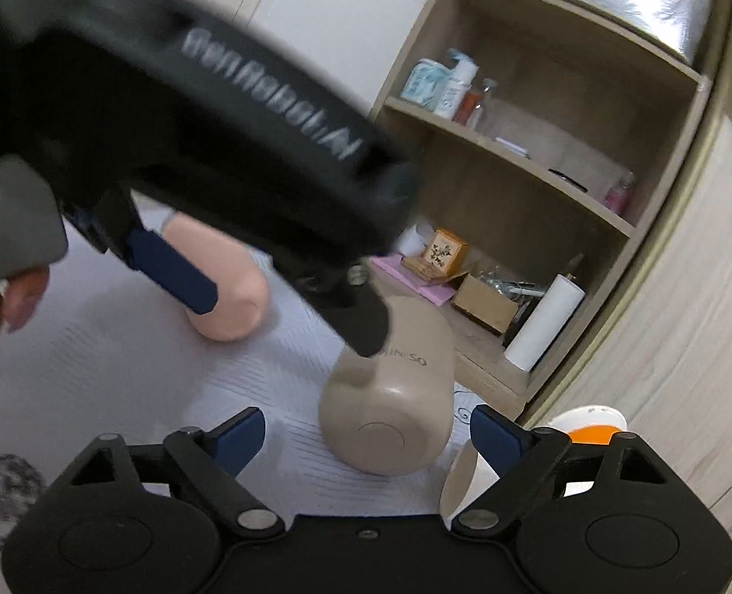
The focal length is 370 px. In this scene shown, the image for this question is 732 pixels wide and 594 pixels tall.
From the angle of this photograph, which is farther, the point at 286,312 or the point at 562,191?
the point at 562,191

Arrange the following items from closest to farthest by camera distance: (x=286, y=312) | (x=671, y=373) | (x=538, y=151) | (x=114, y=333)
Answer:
(x=114, y=333) < (x=286, y=312) < (x=671, y=373) < (x=538, y=151)

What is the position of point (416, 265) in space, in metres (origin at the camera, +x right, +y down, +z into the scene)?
(0.102, -0.064, 0.754)

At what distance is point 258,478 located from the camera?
178 mm

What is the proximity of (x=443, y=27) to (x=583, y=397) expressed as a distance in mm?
693

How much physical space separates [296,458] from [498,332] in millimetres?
589

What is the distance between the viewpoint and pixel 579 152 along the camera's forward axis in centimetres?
68.2

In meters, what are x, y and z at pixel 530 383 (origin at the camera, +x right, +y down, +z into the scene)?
(0.279, 0.141, 0.581)

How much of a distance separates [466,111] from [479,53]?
27.6cm

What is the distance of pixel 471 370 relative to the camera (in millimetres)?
588

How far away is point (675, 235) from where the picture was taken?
0.368 metres

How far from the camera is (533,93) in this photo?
70.2 cm

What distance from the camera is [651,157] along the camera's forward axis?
0.572m

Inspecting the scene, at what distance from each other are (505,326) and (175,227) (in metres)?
0.595

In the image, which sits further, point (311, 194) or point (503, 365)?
point (503, 365)

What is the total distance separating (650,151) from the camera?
1.925ft

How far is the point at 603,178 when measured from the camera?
2.186ft

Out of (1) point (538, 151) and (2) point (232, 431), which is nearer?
(2) point (232, 431)

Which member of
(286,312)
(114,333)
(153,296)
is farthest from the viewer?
(286,312)

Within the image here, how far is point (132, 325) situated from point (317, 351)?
14.6 centimetres

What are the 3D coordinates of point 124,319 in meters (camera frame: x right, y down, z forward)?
(-0.173, 0.013, 0.229)

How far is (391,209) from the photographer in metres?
0.065

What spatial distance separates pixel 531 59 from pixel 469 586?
0.943 metres
